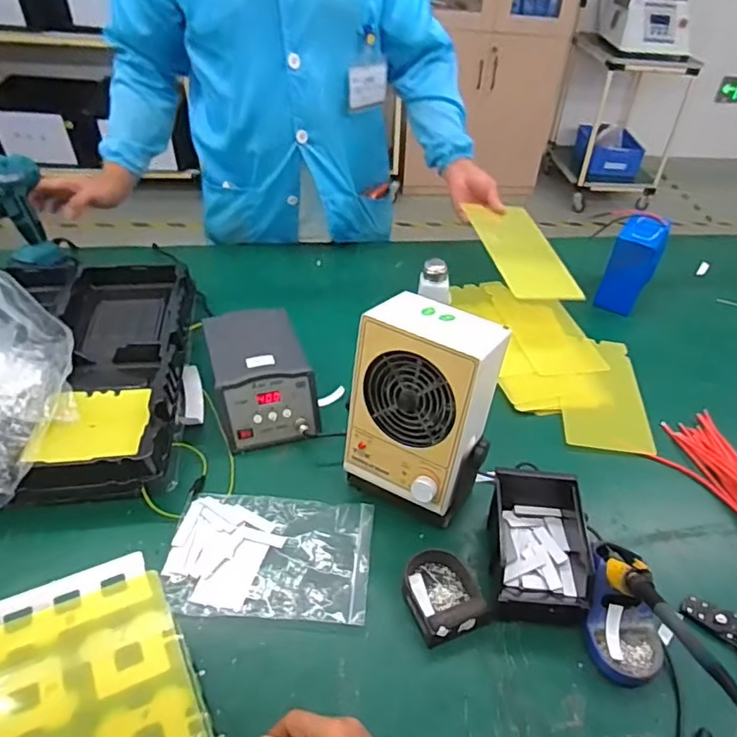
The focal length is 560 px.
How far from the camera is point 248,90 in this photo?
1057 millimetres

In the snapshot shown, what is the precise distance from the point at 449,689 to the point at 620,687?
0.595 feet

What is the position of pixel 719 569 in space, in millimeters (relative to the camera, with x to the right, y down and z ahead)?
(443, 254, 627)

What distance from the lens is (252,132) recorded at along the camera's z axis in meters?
1.087

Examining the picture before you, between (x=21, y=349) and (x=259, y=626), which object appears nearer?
(x=259, y=626)

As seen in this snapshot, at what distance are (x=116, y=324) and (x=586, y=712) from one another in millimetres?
870

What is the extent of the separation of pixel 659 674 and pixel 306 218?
1.013 m

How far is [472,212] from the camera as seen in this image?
1.063 meters

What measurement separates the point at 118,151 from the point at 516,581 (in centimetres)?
102.4

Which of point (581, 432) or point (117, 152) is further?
point (117, 152)

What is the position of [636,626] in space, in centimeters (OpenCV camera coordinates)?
(29.6, 28.6, 54.9)

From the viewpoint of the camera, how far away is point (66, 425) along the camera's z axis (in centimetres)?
73.2

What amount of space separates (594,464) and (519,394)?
0.161 meters

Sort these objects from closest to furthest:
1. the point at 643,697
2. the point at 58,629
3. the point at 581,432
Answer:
the point at 58,629
the point at 643,697
the point at 581,432

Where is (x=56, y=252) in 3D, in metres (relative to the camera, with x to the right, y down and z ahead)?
(-0.552, -0.190, 1.123)

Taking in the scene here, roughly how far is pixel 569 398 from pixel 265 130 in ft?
2.311

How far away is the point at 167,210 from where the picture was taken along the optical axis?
8.720 ft

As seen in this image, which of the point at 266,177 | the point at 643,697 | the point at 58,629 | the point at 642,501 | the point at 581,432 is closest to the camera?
the point at 58,629

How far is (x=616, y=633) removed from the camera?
0.543m

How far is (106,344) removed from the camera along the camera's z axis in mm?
915

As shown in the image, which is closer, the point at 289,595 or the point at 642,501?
the point at 289,595

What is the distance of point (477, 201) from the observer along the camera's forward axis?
3.543 ft

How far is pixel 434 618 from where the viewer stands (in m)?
0.547
